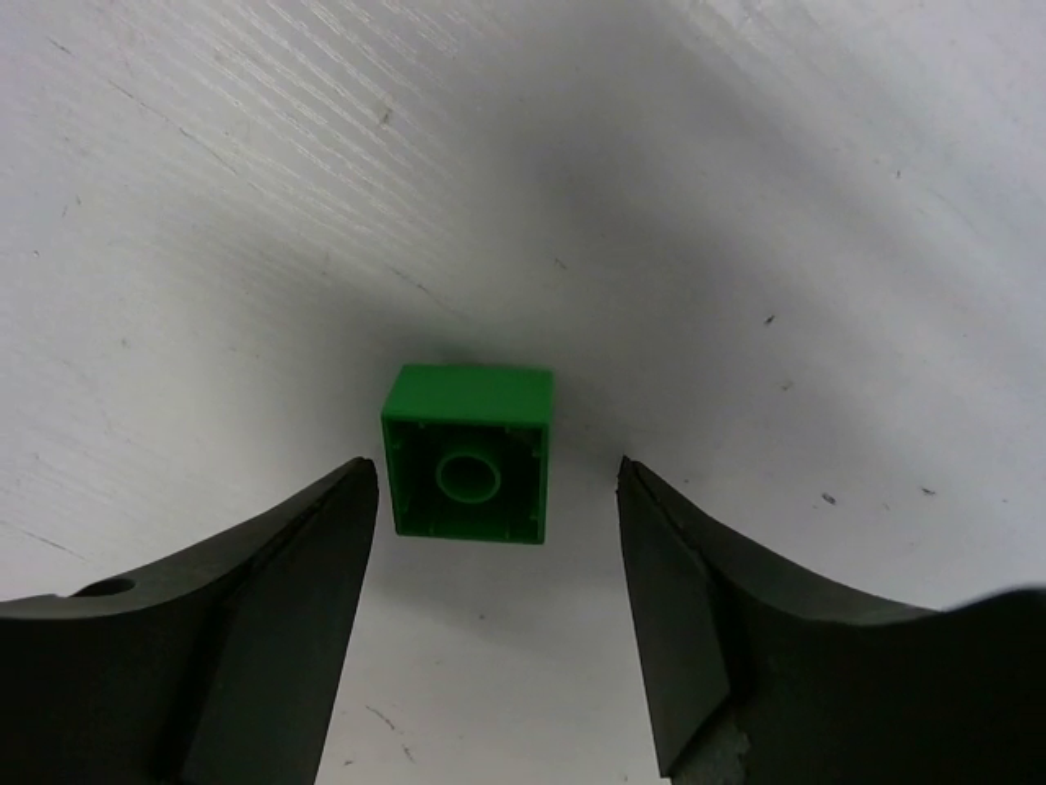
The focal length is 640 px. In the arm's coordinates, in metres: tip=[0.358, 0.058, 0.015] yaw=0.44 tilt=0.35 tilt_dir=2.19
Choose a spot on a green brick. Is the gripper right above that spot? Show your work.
Green brick: at (463, 426)
Where the gripper would land: (496, 473)
Error right in the image ≈ -0.005 m
Error up in the image ≈ 0.022 m
Image right, in the arm's axes = (cos(yaw), sin(yaw)) = (cos(0.44), sin(0.44)) = (0.905, 0.426)
Image up, in the arm's axes = (-sin(yaw), cos(yaw)) = (-0.426, 0.905)
Move = error right × image right + error up × image up = -0.005 × (0.905, 0.426) + 0.022 × (-0.426, 0.905) = (-0.014, 0.018) m
Goal = tip + move = (0.358, 0.058) + (-0.014, 0.018) = (0.344, 0.076) m
Length of the move = √((-0.014)² + 0.018²) = 0.023 m
Lined up (within 0.02 m)? 0.023 ≥ 0.02, so no
